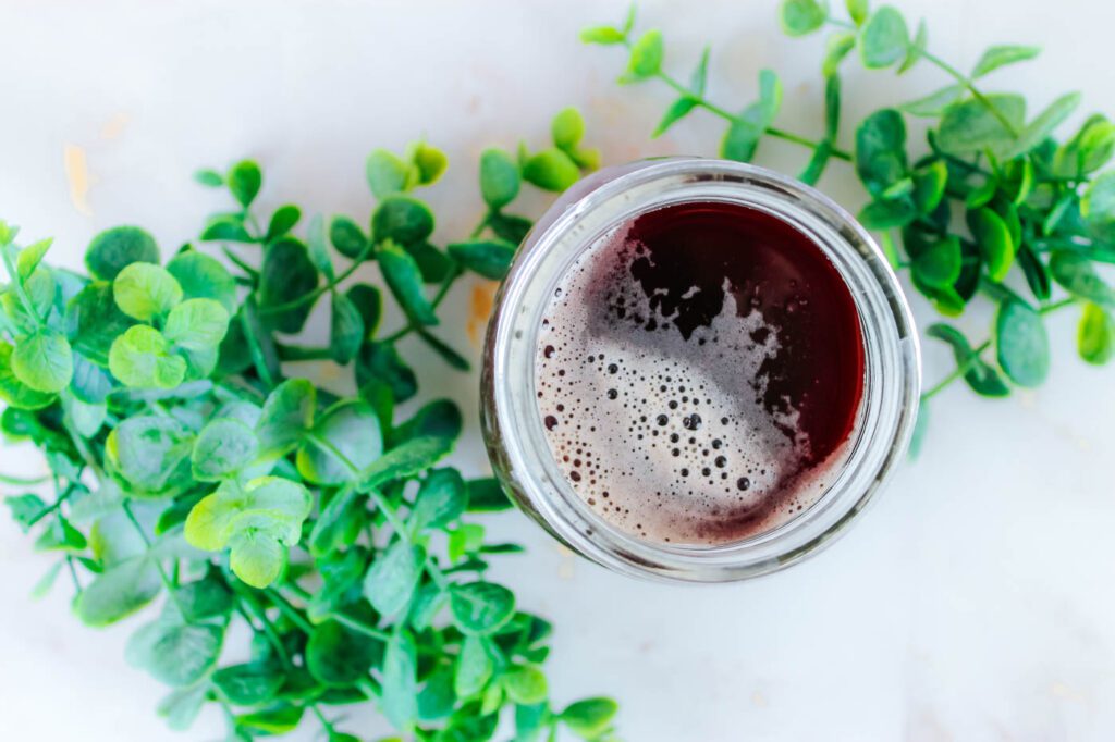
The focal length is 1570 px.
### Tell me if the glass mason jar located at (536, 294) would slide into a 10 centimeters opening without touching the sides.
Yes.

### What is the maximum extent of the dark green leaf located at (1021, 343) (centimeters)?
2.0 centimeters.

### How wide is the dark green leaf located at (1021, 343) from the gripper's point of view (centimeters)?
1.2 centimeters.

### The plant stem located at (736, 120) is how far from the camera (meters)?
0.346 meters.

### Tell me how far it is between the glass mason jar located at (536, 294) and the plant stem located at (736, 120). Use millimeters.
68 millimeters.

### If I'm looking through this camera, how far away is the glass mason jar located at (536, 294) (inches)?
12.3 inches.

